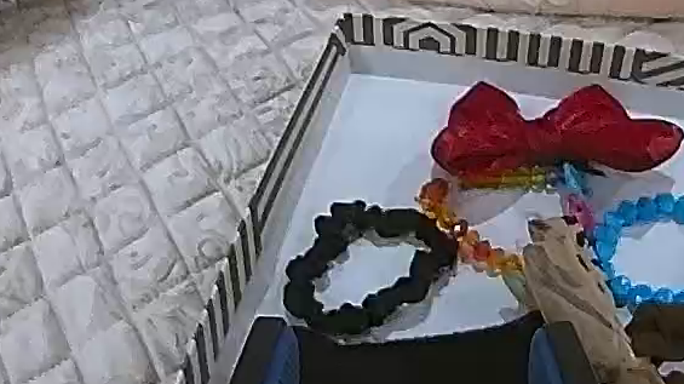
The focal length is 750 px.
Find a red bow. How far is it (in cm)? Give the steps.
Position in the image: (590, 131)
Endpoints: (442, 130), (671, 123)
Span in pixels = √((671 − 442)² + (130 − 123)²) = 229 px
True span ≈ 10.0 cm
Depth = focal length × true span ÷ span in pixels = 750 × 10.0 ÷ 229 = 32.8 cm
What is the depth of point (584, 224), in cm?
30.1
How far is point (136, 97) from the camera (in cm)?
38.5
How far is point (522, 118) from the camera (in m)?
0.331
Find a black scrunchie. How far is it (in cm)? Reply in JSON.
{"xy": [342, 223], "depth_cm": 30.4}
